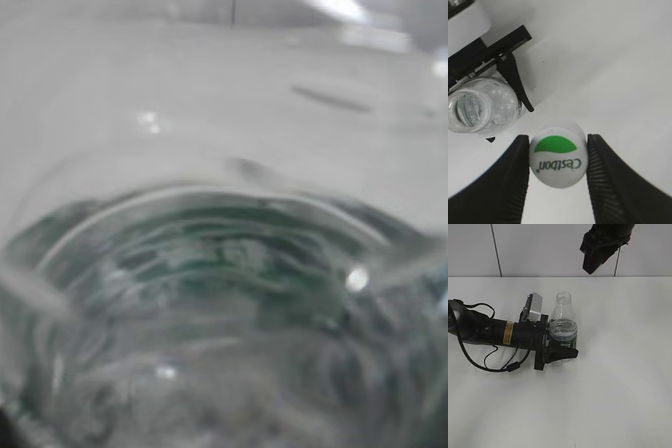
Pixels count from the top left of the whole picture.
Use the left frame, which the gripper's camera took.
**How far in front of the end effector tip, along its axis, is the bottle seen at <239, 291> in centimeters? Tell me briefly.**
Approximately 9.1 cm.

**The bottle seen at <239, 291> — left of the gripper or not? Yes or no?**
No.

